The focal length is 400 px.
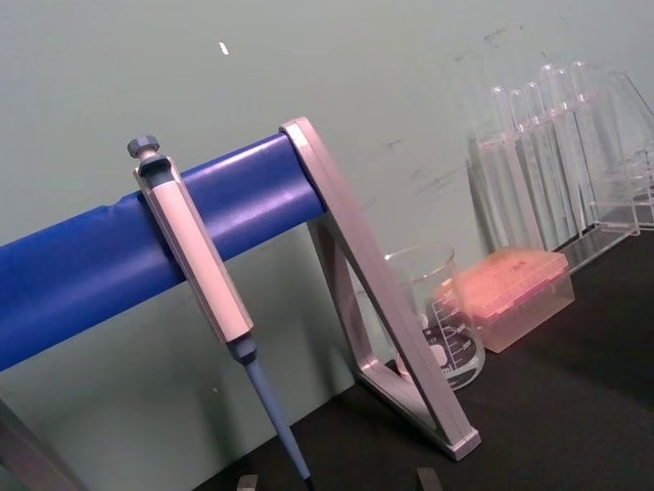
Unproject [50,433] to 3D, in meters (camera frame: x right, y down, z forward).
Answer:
(-0.245, 0.171, 0.352)

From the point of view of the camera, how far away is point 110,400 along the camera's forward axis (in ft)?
1.203

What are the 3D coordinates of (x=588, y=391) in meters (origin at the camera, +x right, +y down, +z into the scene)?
(0.220, 0.129, 0.338)

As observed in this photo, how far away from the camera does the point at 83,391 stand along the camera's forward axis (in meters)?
0.357

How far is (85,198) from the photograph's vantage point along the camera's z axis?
1.147ft

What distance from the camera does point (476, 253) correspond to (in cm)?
54.2

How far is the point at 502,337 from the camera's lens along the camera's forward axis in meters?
0.422

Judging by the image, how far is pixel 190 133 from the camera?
0.371 m

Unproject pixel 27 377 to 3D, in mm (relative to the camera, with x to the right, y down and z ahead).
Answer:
(-259, 119, 342)

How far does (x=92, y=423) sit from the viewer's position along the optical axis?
363 mm

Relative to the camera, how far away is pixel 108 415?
1.206 feet

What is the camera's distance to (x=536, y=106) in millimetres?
521
